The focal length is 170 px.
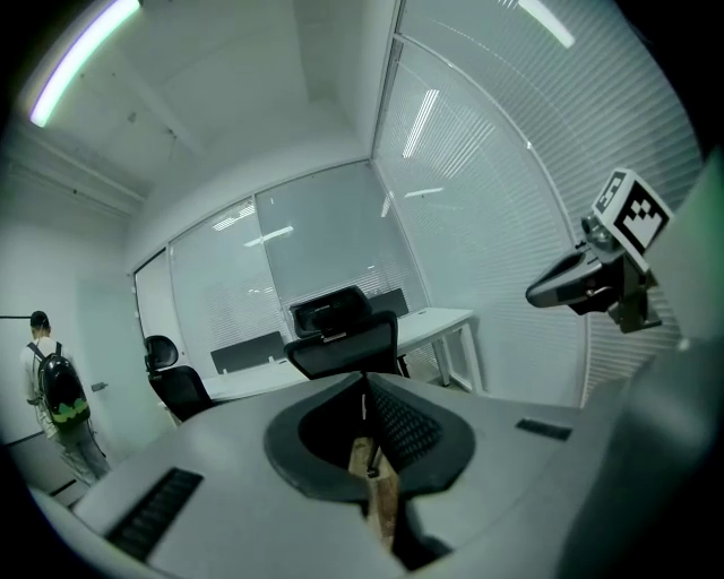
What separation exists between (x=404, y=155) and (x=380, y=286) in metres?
1.074

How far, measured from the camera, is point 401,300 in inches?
58.98

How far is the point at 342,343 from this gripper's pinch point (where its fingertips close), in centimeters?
59.5

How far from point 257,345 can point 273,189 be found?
1.544m

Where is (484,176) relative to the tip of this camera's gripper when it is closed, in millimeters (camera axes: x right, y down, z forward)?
(524, -543, 457)

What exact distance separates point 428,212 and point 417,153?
0.397 m

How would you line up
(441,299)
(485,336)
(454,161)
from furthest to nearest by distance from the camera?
(441,299)
(485,336)
(454,161)

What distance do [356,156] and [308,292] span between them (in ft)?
5.047

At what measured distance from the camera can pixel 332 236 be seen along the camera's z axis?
150.5 cm

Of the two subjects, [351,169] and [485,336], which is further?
[351,169]

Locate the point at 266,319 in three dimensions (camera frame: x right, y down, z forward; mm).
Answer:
(-862, 270, 1413)

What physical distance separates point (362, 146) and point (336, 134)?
372 millimetres

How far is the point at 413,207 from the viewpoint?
121.9cm

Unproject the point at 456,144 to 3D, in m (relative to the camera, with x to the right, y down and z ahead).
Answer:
(0.455, -0.703, 0.612)

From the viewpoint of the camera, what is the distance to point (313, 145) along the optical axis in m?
1.555

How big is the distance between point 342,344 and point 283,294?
0.997 metres

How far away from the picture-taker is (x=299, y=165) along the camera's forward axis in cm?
152.7

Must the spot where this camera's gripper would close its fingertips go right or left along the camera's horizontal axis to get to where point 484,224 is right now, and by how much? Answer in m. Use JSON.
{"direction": "right", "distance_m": 0.573}

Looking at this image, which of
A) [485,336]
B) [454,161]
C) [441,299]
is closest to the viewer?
[454,161]

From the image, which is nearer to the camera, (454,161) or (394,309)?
(454,161)

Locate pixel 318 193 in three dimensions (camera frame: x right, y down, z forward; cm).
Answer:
(-42.8, -94.4, 152.5)

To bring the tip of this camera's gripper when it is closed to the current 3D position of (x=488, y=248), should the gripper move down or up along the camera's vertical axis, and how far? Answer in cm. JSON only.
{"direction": "up", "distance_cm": 25.6}

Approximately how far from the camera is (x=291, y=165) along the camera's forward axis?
1519 millimetres

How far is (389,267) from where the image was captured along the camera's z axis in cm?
152.7

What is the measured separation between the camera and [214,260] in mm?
1393

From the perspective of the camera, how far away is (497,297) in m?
0.741

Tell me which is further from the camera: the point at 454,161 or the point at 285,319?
the point at 285,319
